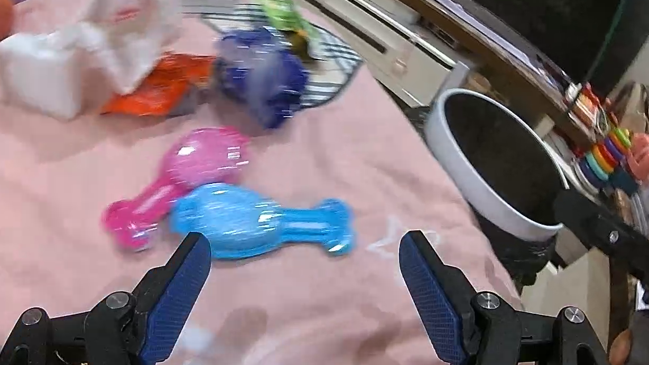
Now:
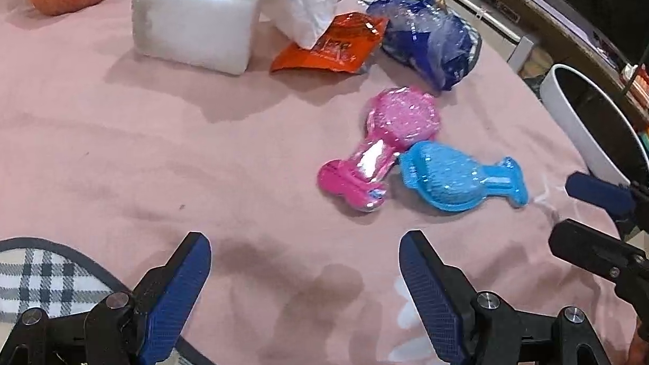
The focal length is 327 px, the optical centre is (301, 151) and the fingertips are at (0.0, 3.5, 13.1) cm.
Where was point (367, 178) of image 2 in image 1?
[143, 219]
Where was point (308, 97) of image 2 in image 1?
[122, 140]
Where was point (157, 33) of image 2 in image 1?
[14, 82]
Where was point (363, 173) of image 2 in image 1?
[141, 215]
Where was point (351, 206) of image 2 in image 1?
[121, 245]
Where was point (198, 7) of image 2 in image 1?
[33, 62]
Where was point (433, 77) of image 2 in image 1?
[257, 115]
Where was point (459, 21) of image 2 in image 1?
[292, 54]
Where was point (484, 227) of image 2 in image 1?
[271, 277]
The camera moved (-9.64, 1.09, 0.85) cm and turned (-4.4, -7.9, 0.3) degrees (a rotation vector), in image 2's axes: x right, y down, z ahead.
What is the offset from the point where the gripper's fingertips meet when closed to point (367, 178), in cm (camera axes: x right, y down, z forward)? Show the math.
Match in image 1: (143, 219)
Lens distortion: too large to triangulate
Estimated depth: about 16.2 cm
Right of the camera = (x - centre x) * depth / focal length = (367 - 301) * 16.2 / 327 = 3.3 cm
Down from the camera = (y - centre y) * depth / focal length = (178 - 151) * 16.2 / 327 = 1.3 cm
From the fingertips = (right, down, depth) - fingertips = (3.3, 1.3, 16.2) - (0.0, 3.5, 13.1) = (3.3, -2.2, 3.1) cm
Between the fingers? no
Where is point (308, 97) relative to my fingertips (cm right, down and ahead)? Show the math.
Match in image 1: (122, 140)
Lens distortion: too large to triangulate
Estimated depth: about 19.9 cm
Right of the camera = (x - centre x) * depth / focal length = (308 - 301) * 19.9 / 327 = 0.4 cm
Down from the camera = (y - centre y) * depth / focal length = (97 - 151) * 19.9 / 327 = -3.3 cm
From the fingertips = (right, down, depth) - fingertips = (0.4, -3.3, 19.9) - (0.0, 3.5, 13.1) = (0.4, -6.8, 6.8) cm
Between the fingers? no
